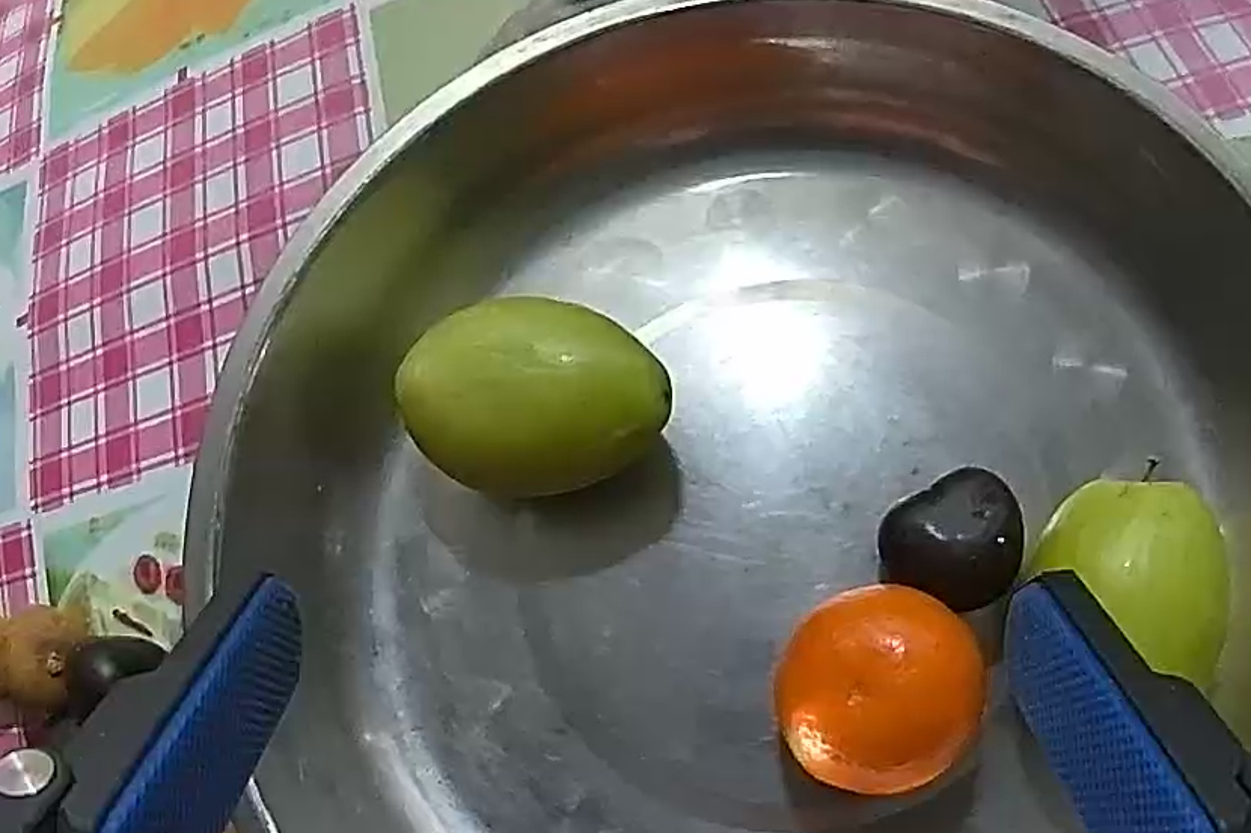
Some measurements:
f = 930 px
Question: Estimate the green fruit at (520, 393)'s real width, not how big it looks in the image. Give it in m.
Answer: 0.048m

Question: Give me the direct distance from the green fruit at (520, 393) to the steel bowl at (906, 237). Give it in m.
Answer: 0.093m

Question: What is the distance between the camera and the steel bowl? Give it in m.
Answer: 0.197m

Question: Which one is closer to the lens, the green fruit at (520, 393) or the green apple, in this image?
Answer: the green apple

